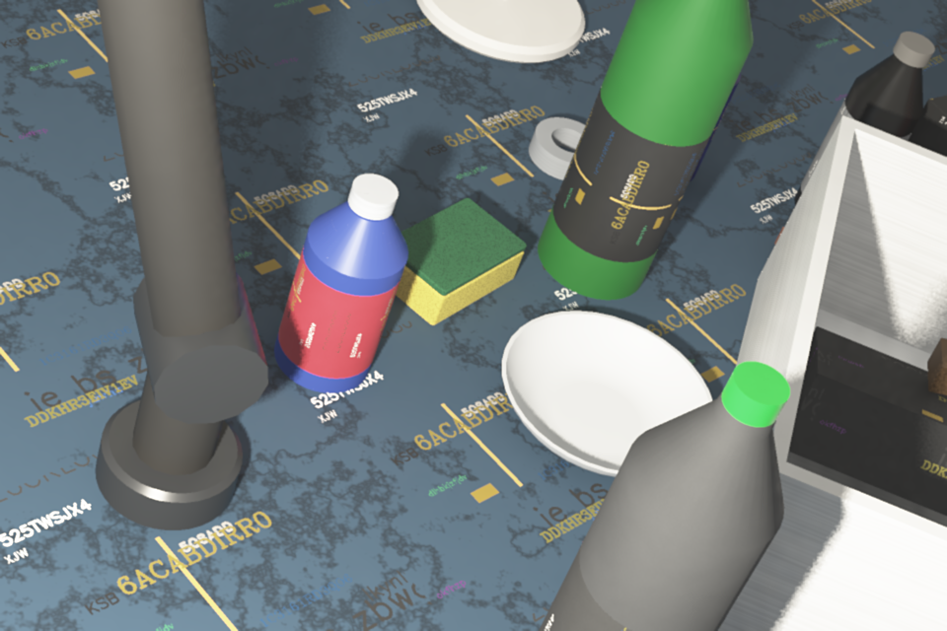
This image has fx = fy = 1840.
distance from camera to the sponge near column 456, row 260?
It's about 1.34 m away.
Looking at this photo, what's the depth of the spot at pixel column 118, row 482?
Maybe 1.12 m.
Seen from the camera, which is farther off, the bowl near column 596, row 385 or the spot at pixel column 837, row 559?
That's the bowl near column 596, row 385.
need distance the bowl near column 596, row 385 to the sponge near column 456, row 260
About 0.14 m apart.
